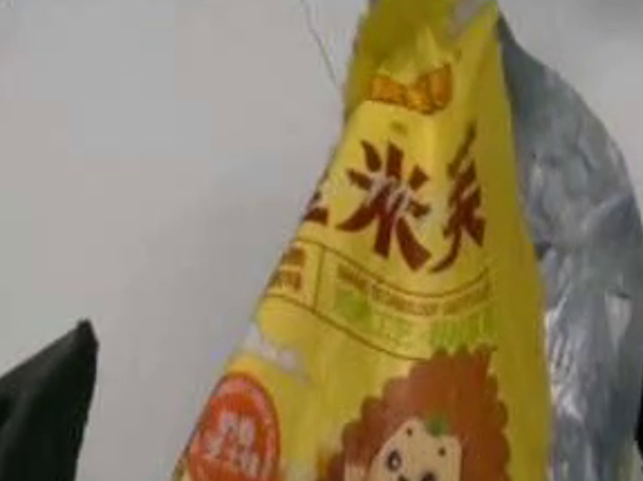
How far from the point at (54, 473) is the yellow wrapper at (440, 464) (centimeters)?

They're about 5.7 centimeters apart.

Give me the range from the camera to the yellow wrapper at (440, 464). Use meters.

Roughly 0.107 meters from the viewpoint.

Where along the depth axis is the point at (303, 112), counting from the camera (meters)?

0.197 meters, roughly.

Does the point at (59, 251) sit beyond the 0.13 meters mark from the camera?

yes

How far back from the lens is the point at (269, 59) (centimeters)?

About 21.2 centimeters from the camera.

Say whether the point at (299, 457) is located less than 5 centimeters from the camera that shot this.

no

